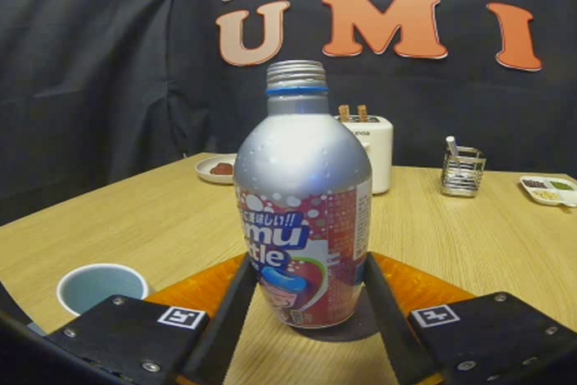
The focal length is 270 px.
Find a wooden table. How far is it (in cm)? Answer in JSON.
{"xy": [510, 254], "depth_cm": 28.9}
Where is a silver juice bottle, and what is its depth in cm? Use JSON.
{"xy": [304, 204], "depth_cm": 10.4}
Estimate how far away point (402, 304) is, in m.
0.09
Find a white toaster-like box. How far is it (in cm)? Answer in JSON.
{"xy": [374, 148], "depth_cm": 49.6}
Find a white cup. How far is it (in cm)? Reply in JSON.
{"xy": [101, 285], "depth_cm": 15.4}
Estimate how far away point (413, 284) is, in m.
0.10
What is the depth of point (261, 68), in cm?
78.6
